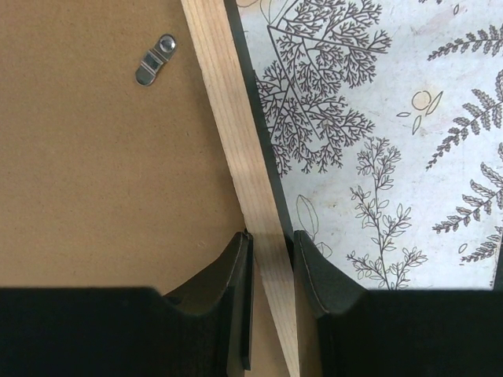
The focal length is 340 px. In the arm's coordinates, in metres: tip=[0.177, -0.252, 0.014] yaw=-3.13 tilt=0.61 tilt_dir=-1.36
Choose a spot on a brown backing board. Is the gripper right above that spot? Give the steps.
Brown backing board: pixel (91, 202)
Going straight down, the gripper lands at: (275, 234)
Error right in the image ≈ -0.088 m
Error up in the image ≈ 0.011 m
Image right, in the arm's axes = (cos(yaw), sin(yaw)) = (cos(-3.13), sin(-3.13)) = (-1.000, -0.012)
Image up, in the arm's axes = (-sin(yaw), cos(yaw)) = (0.012, -1.000)
Move = error right × image right + error up × image up = -0.088 × (-1.000, -0.012) + 0.011 × (0.012, -1.000) = (0.088, -0.010) m
Goal = tip + move = (0.177, -0.252) + (0.088, -0.010) = (0.265, -0.262) m
Length of the move = √(0.088² + (-0.010)²) = 0.089 m
Lined up (within 0.02 m)? 0.089 ≥ 0.02, so no
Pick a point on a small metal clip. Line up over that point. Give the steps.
Small metal clip: pixel (159, 55)
Going straight down, the gripper lands at: (275, 234)
Error right in the image ≈ -0.047 m
Error up in the image ≈ 0.075 m
Image right, in the arm's axes = (cos(yaw), sin(yaw)) = (cos(-3.13), sin(-3.13)) = (-1.000, -0.012)
Image up, in the arm's axes = (-sin(yaw), cos(yaw)) = (0.012, -1.000)
Move = error right × image right + error up × image up = -0.047 × (-1.000, -0.012) + 0.075 × (0.012, -1.000) = (0.048, -0.074) m
Goal = tip + move = (0.177, -0.252) + (0.048, -0.074) = (0.225, -0.326) m
Length of the move = √(0.048² + (-0.074)²) = 0.088 m
Lined up before moving (within 0.02 m)? 0.088 ≥ 0.02, so no
